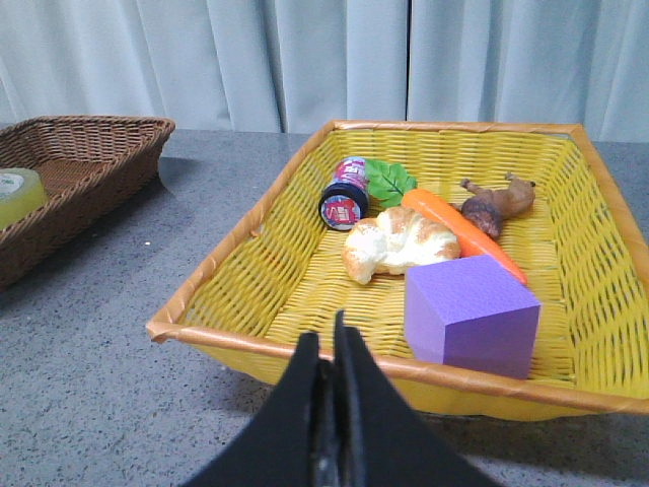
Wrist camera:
Query: For the log: distance between the yellow basket @ (254, 264) and the purple block @ (473, 315)?
Result: 17.9 cm
Query: Tell me how far into the scene the carrot @ (461, 230) sits, measured from the camera.
Result: 43.1 cm
Query: Please compare the purple block @ (473, 315) and the yellow basket @ (254, 264) and say which is nearer to the camera.
Result: The purple block
Query: Depth estimate for point (192, 320), please.
Result: 31.7 cm
Query: Let me know the depth of point (247, 333).
Result: 35.6 cm
Query: I want to know how far point (477, 448) is from the camera.
Result: 29.8 cm
Query: Which of the two, point (484, 238) or point (623, 252), is further from the camera?
Result: Point (484, 238)
